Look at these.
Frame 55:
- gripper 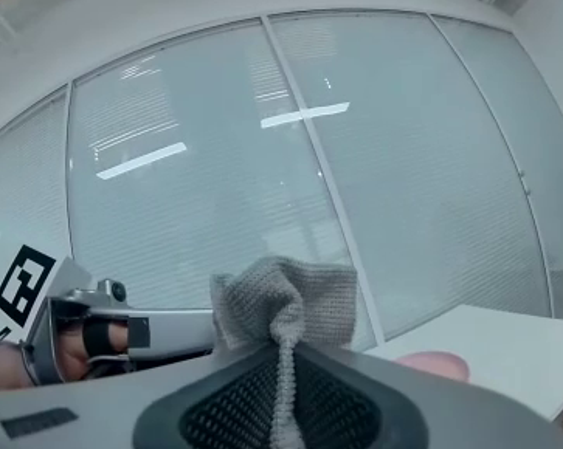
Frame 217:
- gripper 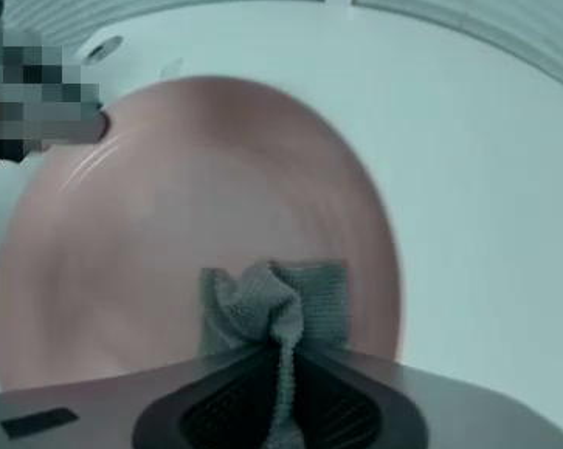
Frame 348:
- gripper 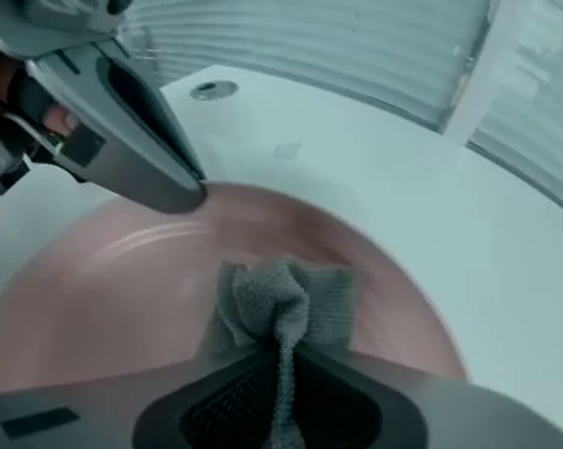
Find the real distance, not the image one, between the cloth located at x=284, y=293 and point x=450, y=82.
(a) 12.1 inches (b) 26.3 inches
(a)
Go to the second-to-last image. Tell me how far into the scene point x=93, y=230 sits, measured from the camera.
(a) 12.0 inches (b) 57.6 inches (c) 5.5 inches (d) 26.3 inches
(c)
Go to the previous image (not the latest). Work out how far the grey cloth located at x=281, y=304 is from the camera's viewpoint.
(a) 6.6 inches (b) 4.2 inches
(b)
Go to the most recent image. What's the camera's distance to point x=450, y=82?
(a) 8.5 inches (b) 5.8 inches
(a)
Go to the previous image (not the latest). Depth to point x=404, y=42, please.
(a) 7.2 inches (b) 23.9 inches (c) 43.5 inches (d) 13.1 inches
(a)
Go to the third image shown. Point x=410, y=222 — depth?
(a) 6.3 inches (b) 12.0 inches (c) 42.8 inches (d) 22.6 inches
(a)
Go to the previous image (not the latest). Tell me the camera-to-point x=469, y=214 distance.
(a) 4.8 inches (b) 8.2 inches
(a)
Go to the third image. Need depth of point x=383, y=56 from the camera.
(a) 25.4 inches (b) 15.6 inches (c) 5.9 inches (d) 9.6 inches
(d)
